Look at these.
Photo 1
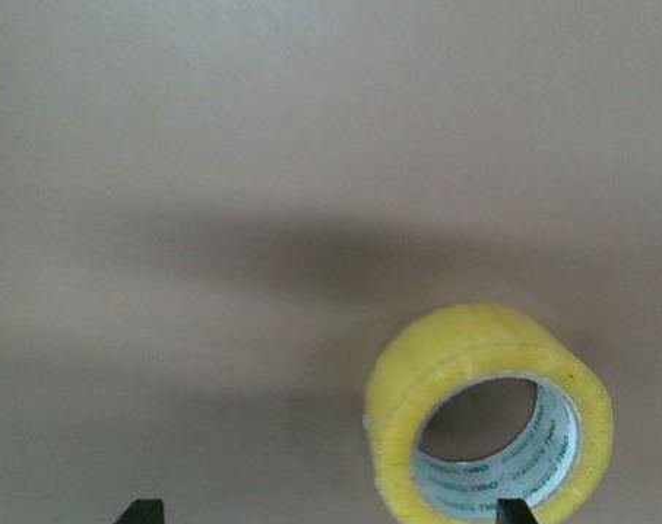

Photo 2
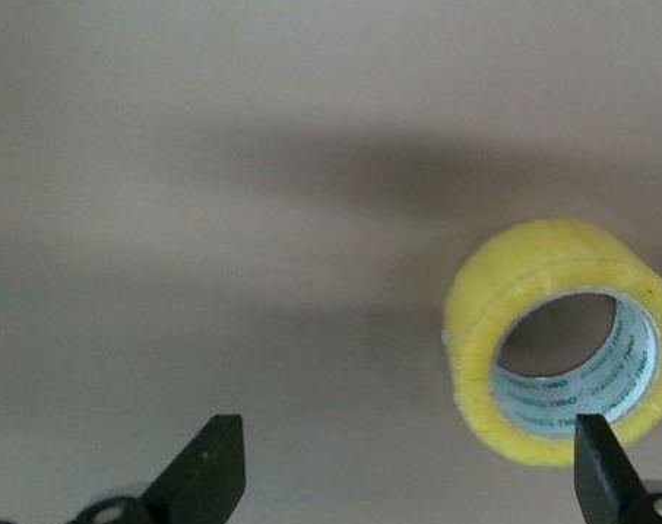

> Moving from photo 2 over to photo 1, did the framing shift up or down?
Up.
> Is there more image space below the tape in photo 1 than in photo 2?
No.
